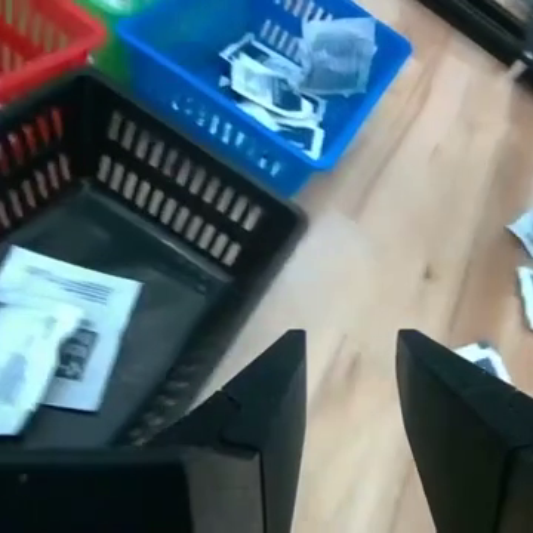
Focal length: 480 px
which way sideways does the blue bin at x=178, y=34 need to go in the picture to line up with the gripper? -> right
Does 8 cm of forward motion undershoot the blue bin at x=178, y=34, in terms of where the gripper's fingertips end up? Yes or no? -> Yes.
